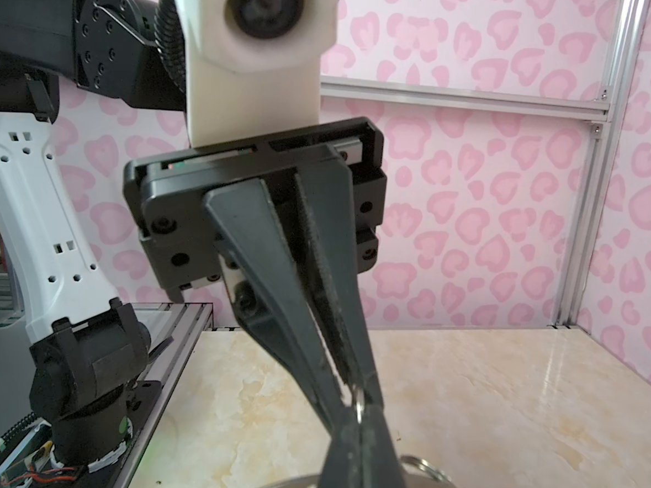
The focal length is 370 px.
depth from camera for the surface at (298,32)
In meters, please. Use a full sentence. In camera coordinates, the surface at (298,32) has a depth of 0.096 m.
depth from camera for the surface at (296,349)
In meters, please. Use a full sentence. In camera coordinates, the surface at (296,349) has a depth of 0.111 m.
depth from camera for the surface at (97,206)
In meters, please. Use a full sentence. In camera coordinates, the surface at (97,206) has a depth of 0.692 m.
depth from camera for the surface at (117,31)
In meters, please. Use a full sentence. In camera coordinates, the surface at (117,31) has a depth of 0.213 m.
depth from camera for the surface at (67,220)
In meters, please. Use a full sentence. In camera coordinates, the surface at (67,220) has a depth of 0.375 m.
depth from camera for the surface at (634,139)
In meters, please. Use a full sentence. In camera coordinates, the surface at (634,139) has a depth of 0.607 m.
